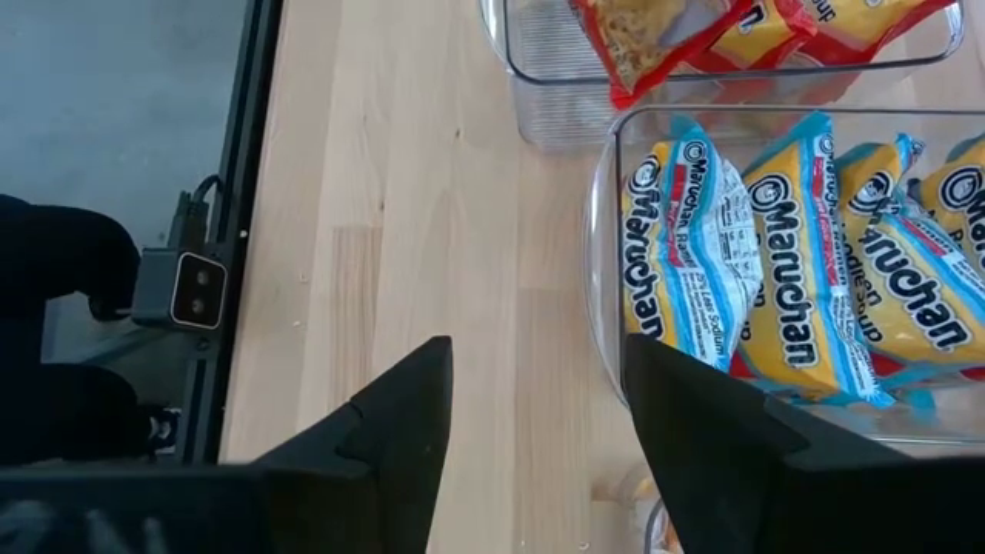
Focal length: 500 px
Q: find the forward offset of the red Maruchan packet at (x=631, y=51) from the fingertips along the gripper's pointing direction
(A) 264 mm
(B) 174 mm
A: (B)
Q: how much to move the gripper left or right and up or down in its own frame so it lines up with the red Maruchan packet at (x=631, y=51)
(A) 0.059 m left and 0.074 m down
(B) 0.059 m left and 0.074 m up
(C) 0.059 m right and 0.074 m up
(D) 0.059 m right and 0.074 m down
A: (C)
